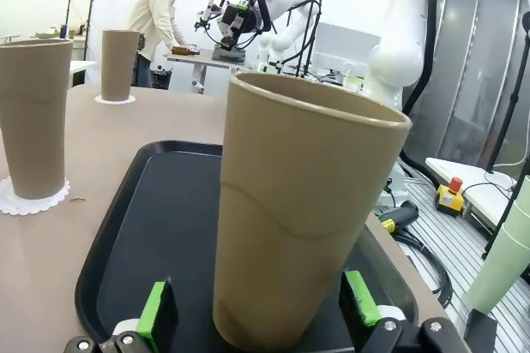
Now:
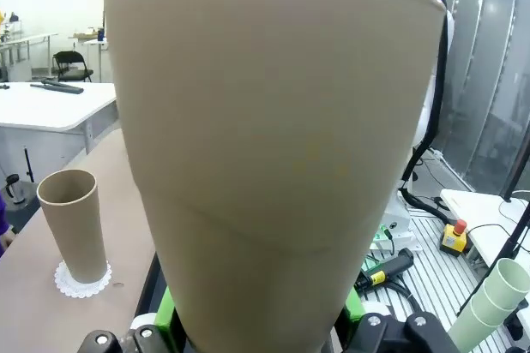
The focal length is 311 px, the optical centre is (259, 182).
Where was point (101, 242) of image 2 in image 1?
[62, 134]
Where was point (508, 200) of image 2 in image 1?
[491, 172]
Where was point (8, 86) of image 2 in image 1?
out of view
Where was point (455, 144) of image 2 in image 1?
[418, 147]
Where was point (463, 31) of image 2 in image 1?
hidden
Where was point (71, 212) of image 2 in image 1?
[35, 59]
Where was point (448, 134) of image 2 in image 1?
[411, 135]
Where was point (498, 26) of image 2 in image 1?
[460, 27]
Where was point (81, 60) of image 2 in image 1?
hidden
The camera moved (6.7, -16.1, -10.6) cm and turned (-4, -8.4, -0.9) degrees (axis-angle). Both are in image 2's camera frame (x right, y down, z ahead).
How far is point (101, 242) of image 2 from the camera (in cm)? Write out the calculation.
Same point in image 1: (62, 134)
Lens distortion: too large to triangulate
Depth by eye ~ 40.5 cm
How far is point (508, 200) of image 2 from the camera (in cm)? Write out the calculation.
Same point in image 1: (491, 172)
Lens distortion: too large to triangulate
Depth by eye ~ 93.9 cm
